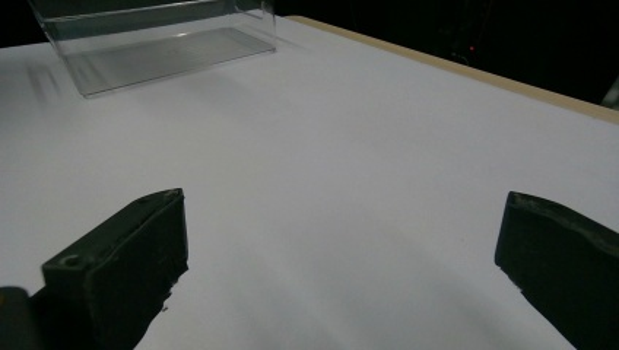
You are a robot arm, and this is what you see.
| the spot at [253, 234] z distance from camera | 195 millimetres |
| direct distance the spot at [520, 309]–the spot at [259, 215] | 152 millimetres |
| closest to lens, the spot at [434, 34] or the spot at [135, 234] | The spot at [135, 234] |
| the spot at [434, 34] / the spot at [35, 210] distance | 1298 millimetres |
